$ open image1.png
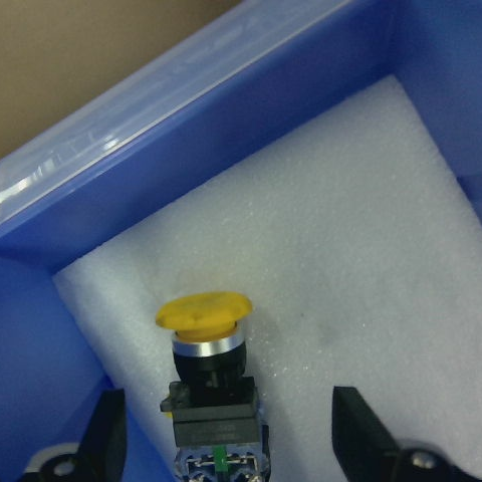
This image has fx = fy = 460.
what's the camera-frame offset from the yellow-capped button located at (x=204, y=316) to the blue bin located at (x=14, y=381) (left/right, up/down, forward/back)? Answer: 2.5 in left, 0.7 in down, 1.0 in back
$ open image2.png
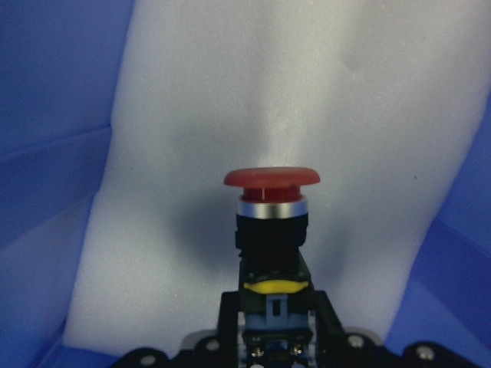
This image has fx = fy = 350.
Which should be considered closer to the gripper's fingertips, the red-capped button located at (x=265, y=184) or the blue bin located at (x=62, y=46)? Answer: The red-capped button
